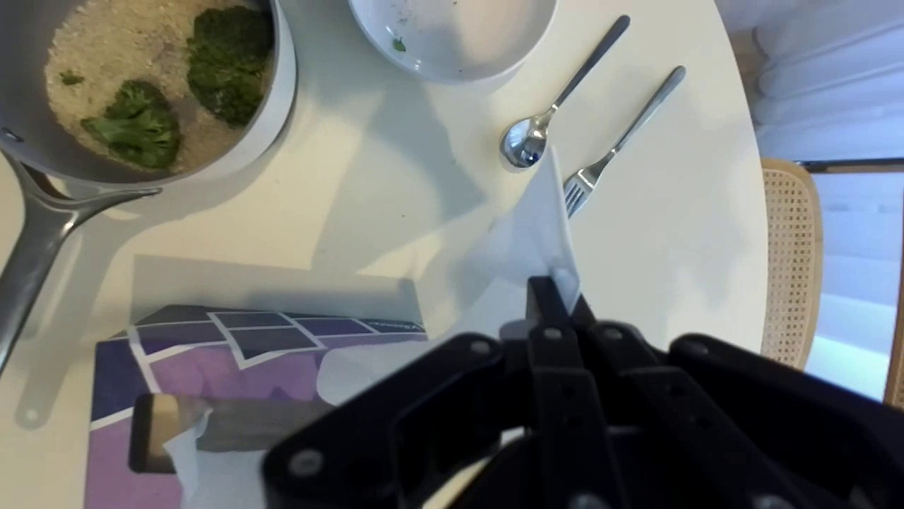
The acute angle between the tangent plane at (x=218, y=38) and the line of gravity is 76°.
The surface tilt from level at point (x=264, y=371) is 1°.
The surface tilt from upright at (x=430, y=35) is 83°.
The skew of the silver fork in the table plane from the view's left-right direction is 51°.
